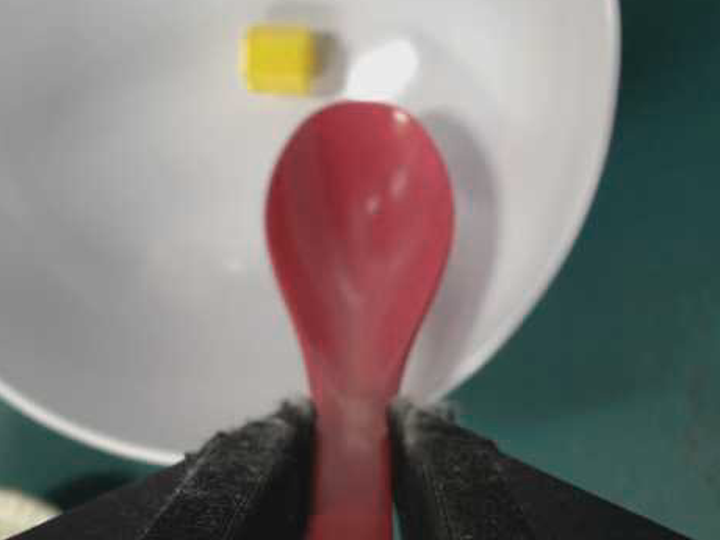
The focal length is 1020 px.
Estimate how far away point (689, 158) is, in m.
0.24
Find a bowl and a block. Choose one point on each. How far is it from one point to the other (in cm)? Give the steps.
Bowl: at (75, 226), depth ≈ 22.5 cm
Block: at (277, 58), depth ≈ 21.7 cm
Gap across the image ≈ 5.7 cm
Depth gap = 22.5 - 21.7 = 0.8 cm
Total distance = sqrt(gap across the image^2 + depth gap^2) = sqrt(5.7^2 + 0.8^2) = 5.8 cm
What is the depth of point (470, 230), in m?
0.22
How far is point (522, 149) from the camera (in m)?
0.21
